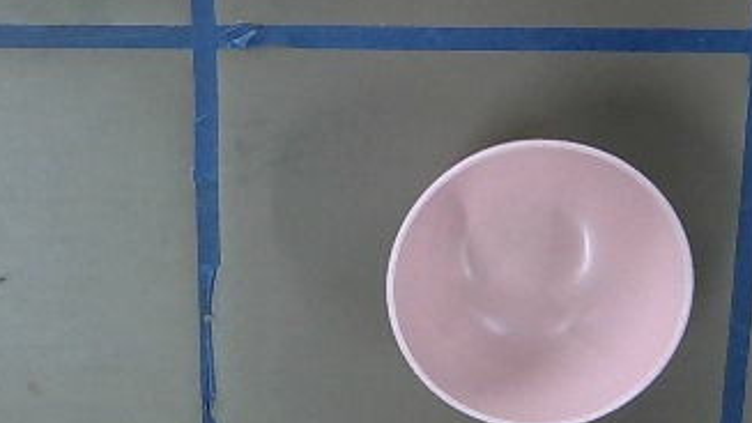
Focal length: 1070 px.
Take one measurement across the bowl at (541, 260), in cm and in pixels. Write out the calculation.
Physical span: about 11.9 cm
Opposite edges: (387, 285), (693, 285)
Span in the image = 693 - 387 = 306 px
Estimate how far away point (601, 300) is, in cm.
45.8
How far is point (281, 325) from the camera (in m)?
0.477
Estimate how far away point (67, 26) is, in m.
0.447
